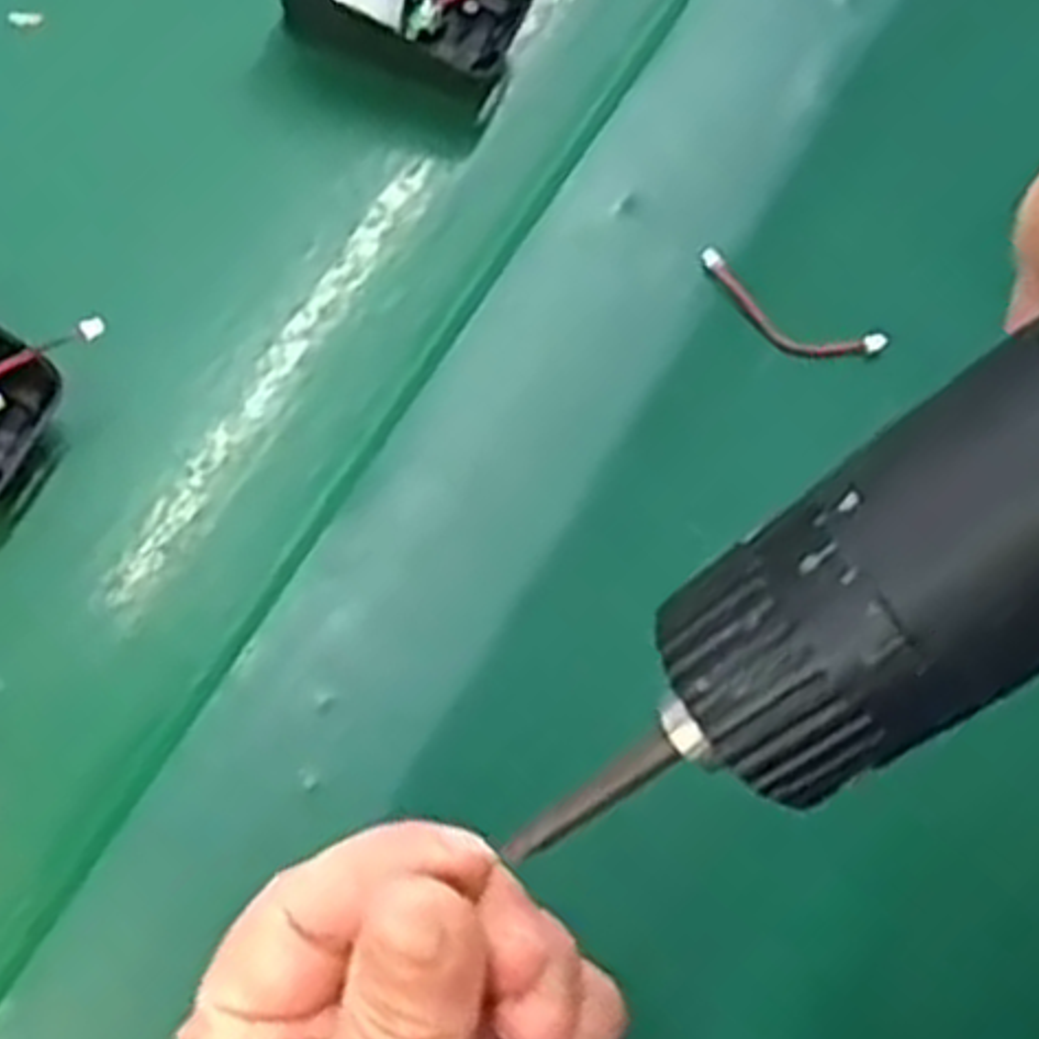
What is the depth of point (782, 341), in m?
0.42
